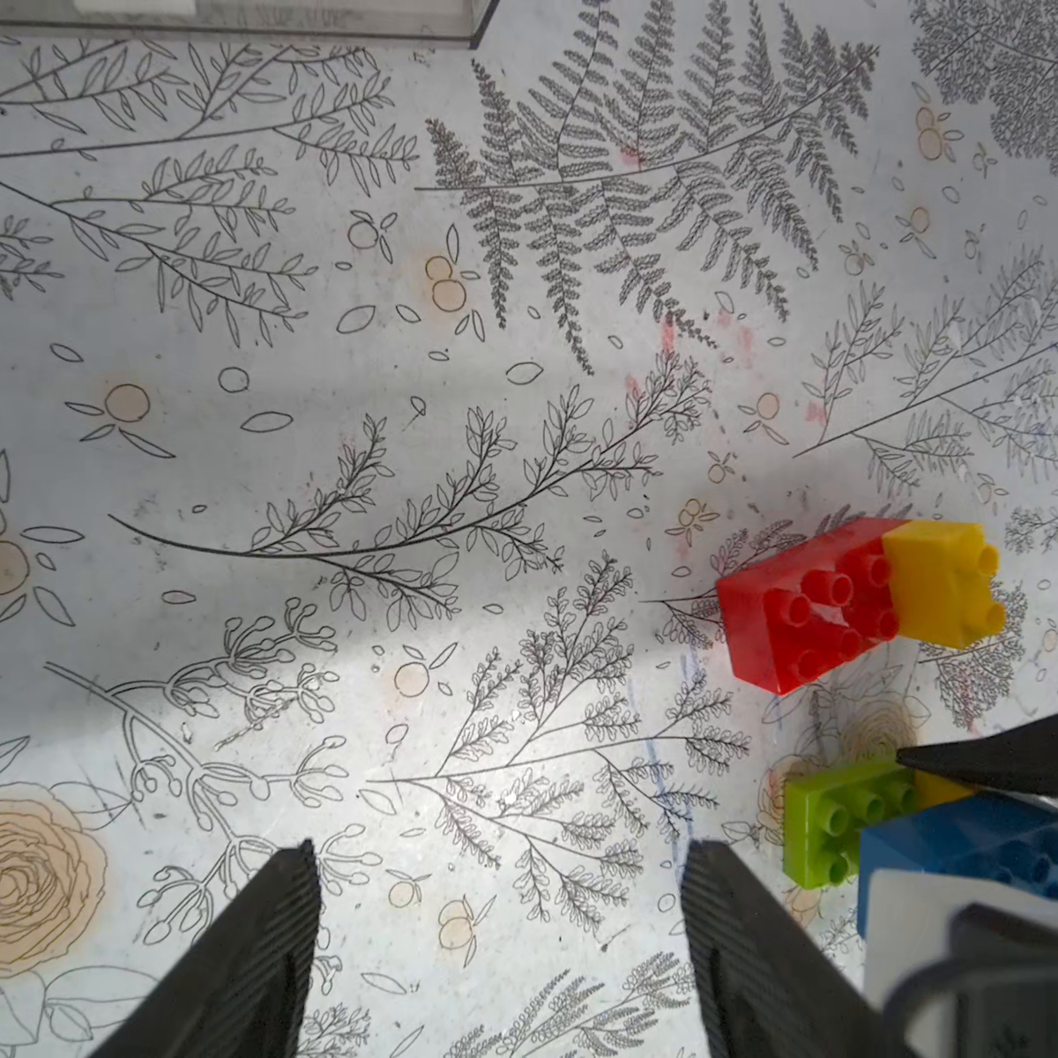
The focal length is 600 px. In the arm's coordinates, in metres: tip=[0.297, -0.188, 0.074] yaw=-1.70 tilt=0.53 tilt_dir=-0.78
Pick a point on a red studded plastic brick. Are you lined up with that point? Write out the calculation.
Red studded plastic brick: at (807, 607)
Going straight down, the gripper lands at: (408, 723)
Gap right in the picture ≈ 0.110 m
Gap up in the picture ≈ 0.025 m
Picture right, in the arm's axes = (cos(yaw), sin(yaw)) = (cos(-1.70), sin(-1.70)) = (-0.129, -0.992)
Picture up, in the arm's axes = (-sin(yaw), cos(yaw)) = (0.992, -0.129)
Move = gap right × picture right + gap up × picture up = 0.110 × (-0.129, -0.992) + 0.025 × (0.992, -0.129) = (0.011, -0.112) m
New position = tip + move = (0.297, -0.188) + (0.011, -0.112) = (0.308, -0.300) m
Length of the move = √(0.011² + (-0.112)²) = 0.113 m
Lined up (within 0.02 m)? 0.113 ≥ 0.02, so no
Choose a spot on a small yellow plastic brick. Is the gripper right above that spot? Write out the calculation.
Small yellow plastic brick: at (942, 556)
Going straight down, the gripper lands at: (408, 723)
Gap right in the picture ≈ 0.144 m
Gap up in the picture ≈ 0.039 m
Picture right, in the arm's axes = (cos(yaw), sin(yaw)) = (cos(-1.70), sin(-1.70)) = (-0.129, -0.992)
Picture up, in the arm's axes = (-sin(yaw), cos(yaw)) = (0.992, -0.129)
Move = gap right × picture right + gap up × picture up = 0.144 × (-0.129, -0.992) + 0.039 × (0.992, -0.129) = (0.020, -0.148) m
New position = tip + move = (0.297, -0.188) + (0.020, -0.148) = (0.317, -0.336) m
Length of the move = √(0.020² + (-0.148)²) = 0.149 m
Lined up (within 0.02 m)? 0.149 ≥ 0.02, so no
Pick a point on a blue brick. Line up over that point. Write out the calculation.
Blue brick: at (1006, 839)
Going straight down, the gripper lands at: (408, 723)
Gap right in the picture ≈ 0.159 m
Gap up in the picture ≈ -0.035 m
Picture right, in the arm's axes = (cos(yaw), sin(yaw)) = (cos(-1.70), sin(-1.70)) = (-0.129, -0.992)
Picture up, in the arm's axes = (-sin(yaw), cos(yaw)) = (0.992, -0.129)
Move = gap right × picture right + gap up × picture up = 0.159 × (-0.129, -0.992) + (-0.035) × (0.992, -0.129) = (-0.055, -0.153) m
New position = tip + move = (0.297, -0.188) + (-0.055, -0.153) = (0.242, -0.341) m
Length of the move = √((-0.055)² + (-0.153)²) = 0.163 m
Lined up before moving (within 0.02 m)? 0.163 ≥ 0.02, so no
